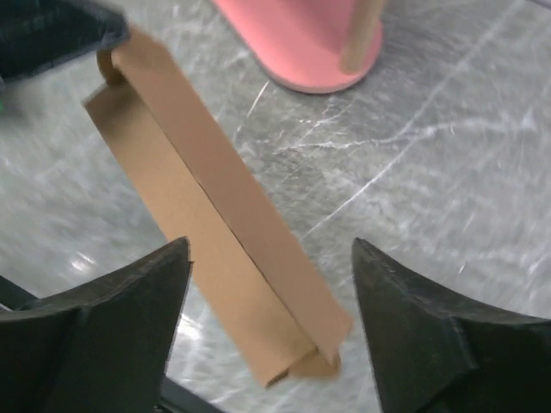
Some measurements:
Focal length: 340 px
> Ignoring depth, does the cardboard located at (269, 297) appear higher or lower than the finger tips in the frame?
lower
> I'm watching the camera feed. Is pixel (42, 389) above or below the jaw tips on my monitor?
below
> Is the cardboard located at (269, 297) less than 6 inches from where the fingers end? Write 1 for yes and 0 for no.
1
